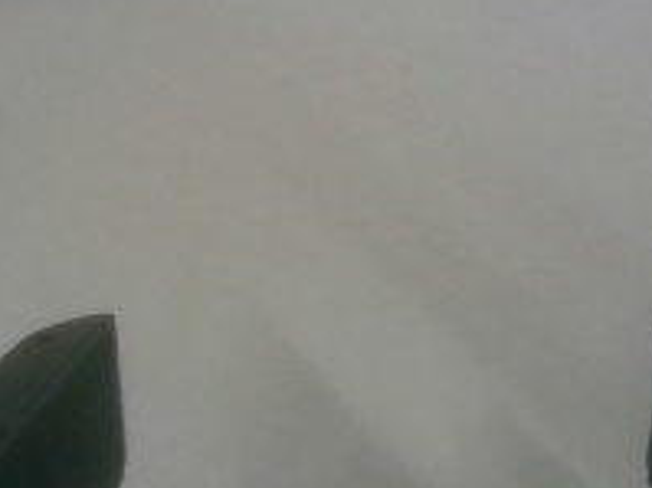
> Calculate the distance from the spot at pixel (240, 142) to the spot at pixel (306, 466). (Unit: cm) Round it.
About 9 centimetres
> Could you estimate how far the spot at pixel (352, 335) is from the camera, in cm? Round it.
About 15 centimetres
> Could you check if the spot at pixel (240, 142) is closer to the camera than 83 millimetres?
No
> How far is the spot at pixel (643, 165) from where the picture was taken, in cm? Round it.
About 17 centimetres
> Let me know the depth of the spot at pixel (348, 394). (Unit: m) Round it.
About 0.14 metres
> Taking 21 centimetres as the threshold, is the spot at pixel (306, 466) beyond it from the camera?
No
